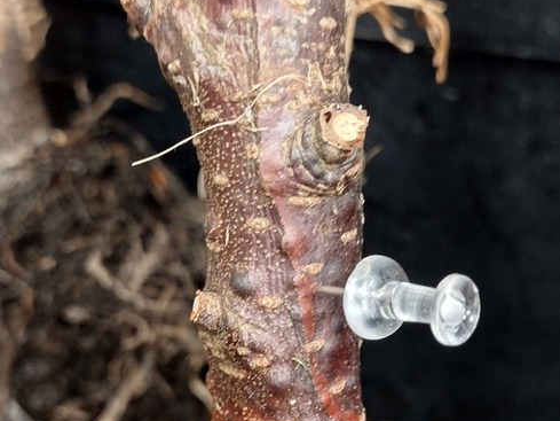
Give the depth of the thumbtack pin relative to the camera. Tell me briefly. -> It's about 12.6 cm away.
